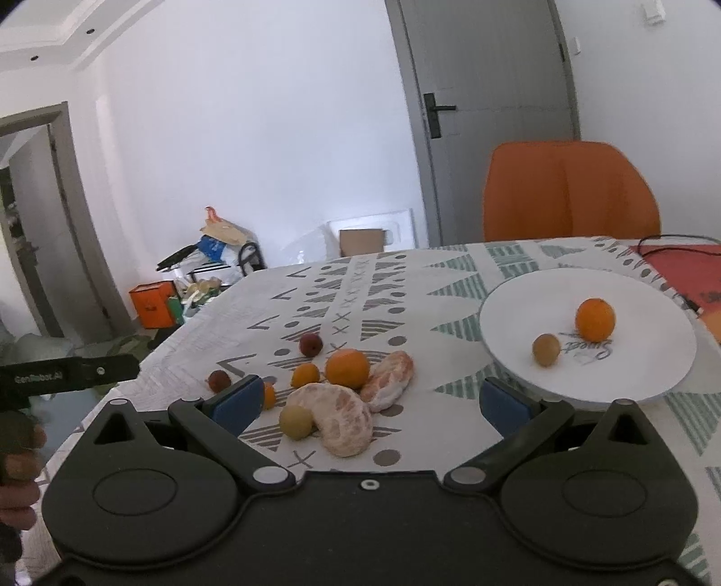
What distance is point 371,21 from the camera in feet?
4.20

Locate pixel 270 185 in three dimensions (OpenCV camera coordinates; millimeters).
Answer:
(-571, -640, 1786)

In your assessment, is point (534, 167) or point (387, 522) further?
point (534, 167)

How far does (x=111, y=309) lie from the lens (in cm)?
220.0

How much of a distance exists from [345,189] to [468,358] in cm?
158.9

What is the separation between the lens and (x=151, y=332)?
2.20 m

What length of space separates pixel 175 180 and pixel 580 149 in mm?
2206

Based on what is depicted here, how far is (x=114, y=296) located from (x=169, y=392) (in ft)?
8.62

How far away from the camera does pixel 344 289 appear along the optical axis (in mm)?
473

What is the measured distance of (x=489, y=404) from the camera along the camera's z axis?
4.48 inches

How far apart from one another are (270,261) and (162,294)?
90.8 cm

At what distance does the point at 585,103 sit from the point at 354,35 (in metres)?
1.20

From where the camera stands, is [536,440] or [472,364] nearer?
[536,440]

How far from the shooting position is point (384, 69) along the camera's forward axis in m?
1.40

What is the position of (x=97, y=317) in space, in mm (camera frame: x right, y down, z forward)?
(-2345, 172, 2185)

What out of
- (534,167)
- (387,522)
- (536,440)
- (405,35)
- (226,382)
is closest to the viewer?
(387,522)

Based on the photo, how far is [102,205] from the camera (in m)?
1.94

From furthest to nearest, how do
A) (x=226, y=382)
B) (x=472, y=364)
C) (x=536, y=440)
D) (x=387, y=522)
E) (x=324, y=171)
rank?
1. (x=324, y=171)
2. (x=226, y=382)
3. (x=472, y=364)
4. (x=536, y=440)
5. (x=387, y=522)

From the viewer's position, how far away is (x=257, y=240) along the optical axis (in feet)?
6.40

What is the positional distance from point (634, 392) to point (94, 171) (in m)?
3.02

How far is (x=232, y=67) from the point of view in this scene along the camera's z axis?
1479 millimetres

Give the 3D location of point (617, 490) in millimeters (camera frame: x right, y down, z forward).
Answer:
(46, 36, 42)
